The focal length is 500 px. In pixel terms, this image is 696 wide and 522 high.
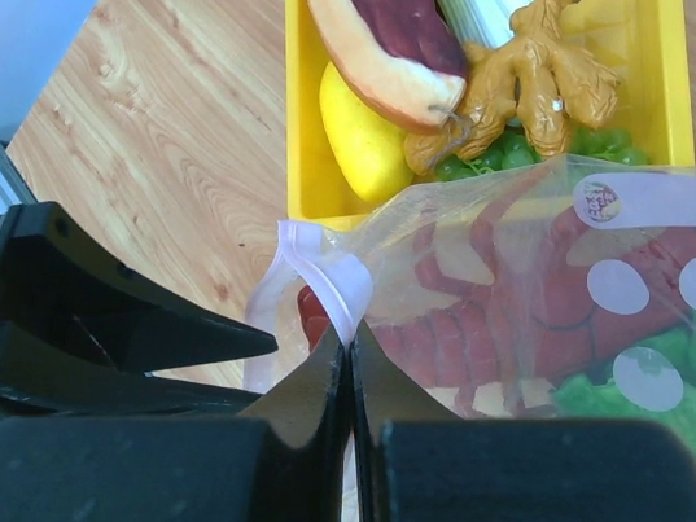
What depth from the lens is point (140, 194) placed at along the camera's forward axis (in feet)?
1.651

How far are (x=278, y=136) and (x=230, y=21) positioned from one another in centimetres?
12.8

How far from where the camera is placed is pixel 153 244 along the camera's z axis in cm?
49.3

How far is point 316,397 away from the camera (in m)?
0.087

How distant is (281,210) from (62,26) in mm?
386

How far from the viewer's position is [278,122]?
1.439ft

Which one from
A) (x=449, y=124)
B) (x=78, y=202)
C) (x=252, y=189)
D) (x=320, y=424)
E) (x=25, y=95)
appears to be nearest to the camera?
(x=320, y=424)

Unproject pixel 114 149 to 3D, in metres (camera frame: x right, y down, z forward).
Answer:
(-0.242, -0.116, 0.521)

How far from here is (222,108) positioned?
0.465 metres

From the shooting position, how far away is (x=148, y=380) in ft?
0.637

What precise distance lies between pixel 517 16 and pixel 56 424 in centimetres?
32.5

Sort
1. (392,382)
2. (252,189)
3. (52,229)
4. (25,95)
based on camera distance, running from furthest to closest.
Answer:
1. (25,95)
2. (252,189)
3. (52,229)
4. (392,382)

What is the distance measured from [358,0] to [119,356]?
0.255 m

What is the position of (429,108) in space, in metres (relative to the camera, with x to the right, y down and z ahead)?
(0.048, -0.090, 0.296)

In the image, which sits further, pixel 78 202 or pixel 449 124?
pixel 78 202

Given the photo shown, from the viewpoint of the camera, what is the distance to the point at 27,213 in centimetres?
19.1

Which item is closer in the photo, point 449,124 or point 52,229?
point 52,229

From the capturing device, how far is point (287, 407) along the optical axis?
0.269ft

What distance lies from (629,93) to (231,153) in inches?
12.60

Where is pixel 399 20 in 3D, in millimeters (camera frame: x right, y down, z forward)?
(32, -149, 308)

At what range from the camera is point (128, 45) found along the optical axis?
0.519 meters

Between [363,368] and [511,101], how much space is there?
24.4 cm

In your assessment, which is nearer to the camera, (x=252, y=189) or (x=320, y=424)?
(x=320, y=424)
